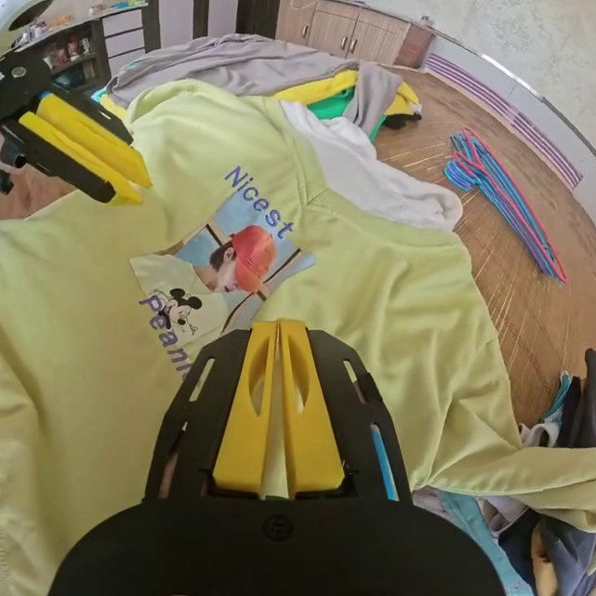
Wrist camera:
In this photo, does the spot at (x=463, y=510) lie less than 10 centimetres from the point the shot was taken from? no
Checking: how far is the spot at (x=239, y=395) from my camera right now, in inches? 3.0 inches
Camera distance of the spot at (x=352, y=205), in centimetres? 30.3 centimetres
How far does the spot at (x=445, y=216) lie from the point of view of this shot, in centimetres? 35.9 centimetres
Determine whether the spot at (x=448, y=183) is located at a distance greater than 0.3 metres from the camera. yes
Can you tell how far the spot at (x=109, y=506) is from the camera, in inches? 5.1 inches
